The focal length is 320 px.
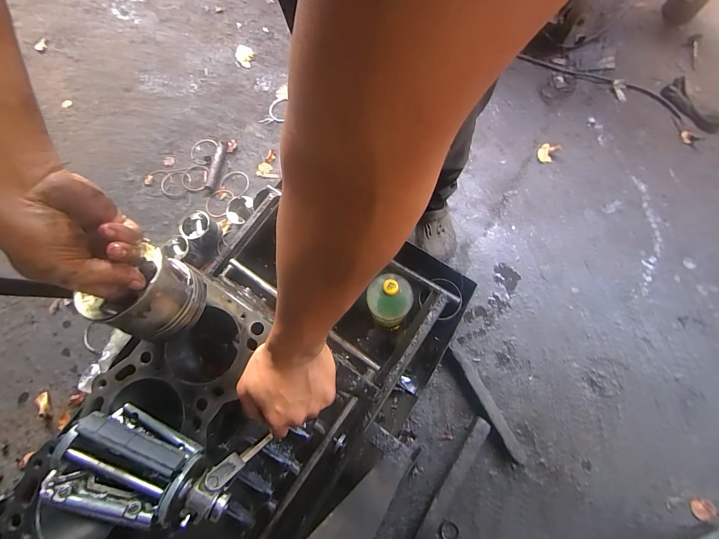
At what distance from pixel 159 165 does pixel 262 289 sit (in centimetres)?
71.8

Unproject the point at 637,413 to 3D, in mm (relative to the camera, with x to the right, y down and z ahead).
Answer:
(699, 361, 809)

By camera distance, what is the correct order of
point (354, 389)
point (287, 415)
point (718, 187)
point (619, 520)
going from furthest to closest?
1. point (718, 187)
2. point (619, 520)
3. point (354, 389)
4. point (287, 415)

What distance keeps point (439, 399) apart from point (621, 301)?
1.868 feet

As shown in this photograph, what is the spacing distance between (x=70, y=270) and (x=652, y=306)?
1.193 m

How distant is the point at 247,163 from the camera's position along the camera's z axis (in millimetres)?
1085

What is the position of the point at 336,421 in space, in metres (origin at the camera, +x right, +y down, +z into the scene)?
(-0.046, 0.311, 0.659)

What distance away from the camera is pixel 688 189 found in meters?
0.946

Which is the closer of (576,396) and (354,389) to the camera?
(354,389)

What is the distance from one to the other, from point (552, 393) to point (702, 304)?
0.486 metres

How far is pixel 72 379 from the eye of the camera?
92.2 centimetres

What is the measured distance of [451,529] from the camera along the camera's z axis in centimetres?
76.7

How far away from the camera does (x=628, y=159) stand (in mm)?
1008

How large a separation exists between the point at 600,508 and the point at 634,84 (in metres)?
1.306

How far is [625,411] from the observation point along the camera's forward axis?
0.811 meters

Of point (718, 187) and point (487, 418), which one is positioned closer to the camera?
point (487, 418)

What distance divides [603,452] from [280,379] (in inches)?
34.61

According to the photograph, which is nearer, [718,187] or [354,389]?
[354,389]

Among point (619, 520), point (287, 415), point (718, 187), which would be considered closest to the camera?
point (287, 415)

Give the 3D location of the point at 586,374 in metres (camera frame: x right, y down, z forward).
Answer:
(0.589, 0.274, 0.839)

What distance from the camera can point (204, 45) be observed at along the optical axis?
1.250m

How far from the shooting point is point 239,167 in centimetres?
108.5

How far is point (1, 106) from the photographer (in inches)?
8.52
